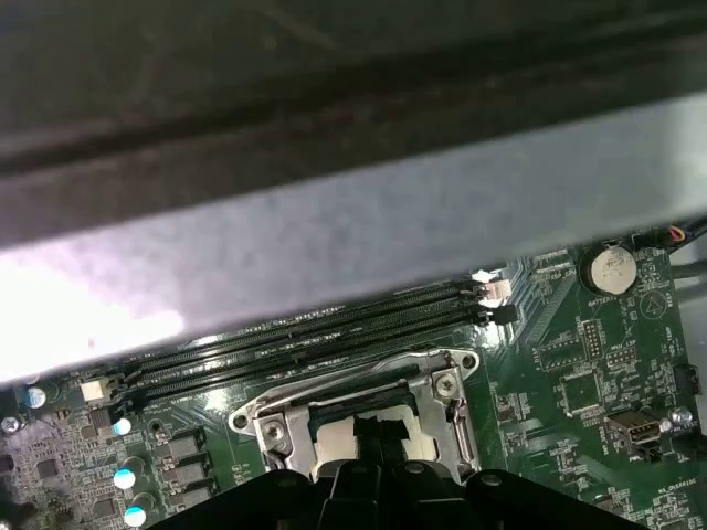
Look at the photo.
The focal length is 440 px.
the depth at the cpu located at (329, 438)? 17.0 cm.
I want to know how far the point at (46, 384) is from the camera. 16.3 cm.
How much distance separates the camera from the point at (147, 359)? 16.4 cm.
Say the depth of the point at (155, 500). 17.2 cm.
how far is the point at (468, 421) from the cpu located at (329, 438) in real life 5.7 cm.
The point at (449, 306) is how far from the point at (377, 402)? 4.8 cm.
